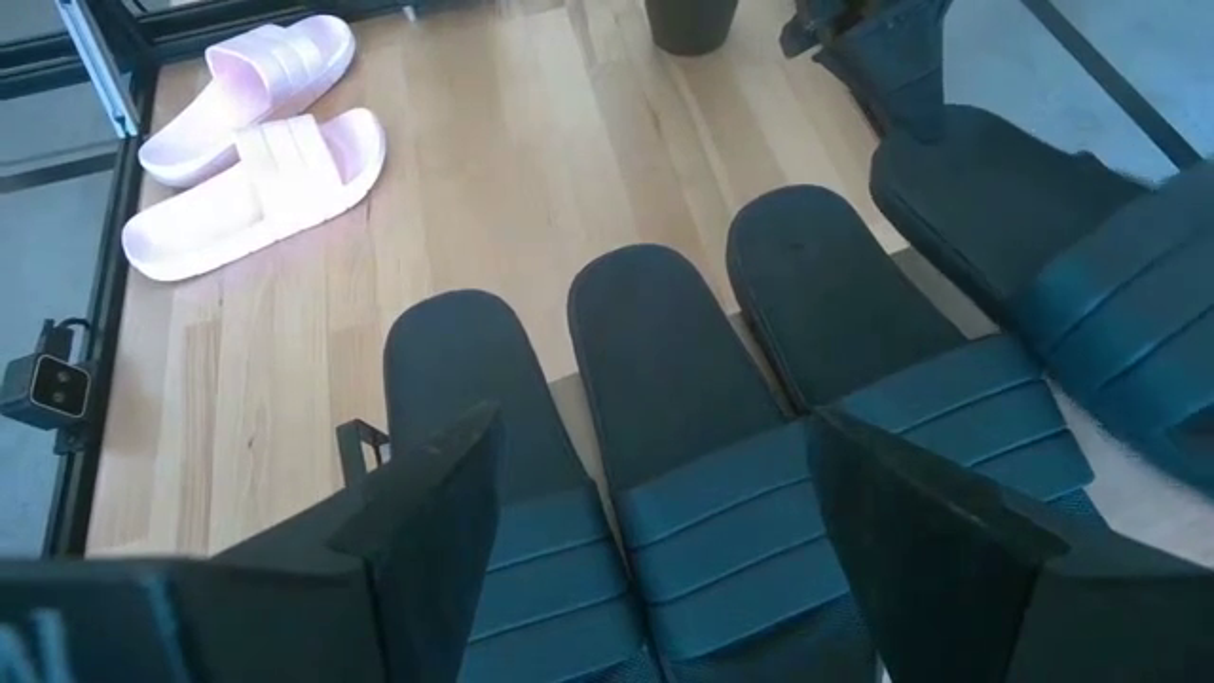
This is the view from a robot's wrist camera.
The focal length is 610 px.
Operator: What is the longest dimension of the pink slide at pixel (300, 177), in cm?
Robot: 25.1 centimeters
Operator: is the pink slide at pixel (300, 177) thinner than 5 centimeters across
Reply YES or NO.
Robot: NO
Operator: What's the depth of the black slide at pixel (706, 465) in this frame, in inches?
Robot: 9.2 inches
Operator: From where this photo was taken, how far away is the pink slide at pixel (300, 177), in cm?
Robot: 54.9 centimeters
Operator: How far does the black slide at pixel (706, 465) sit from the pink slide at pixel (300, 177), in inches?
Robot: 19.2 inches
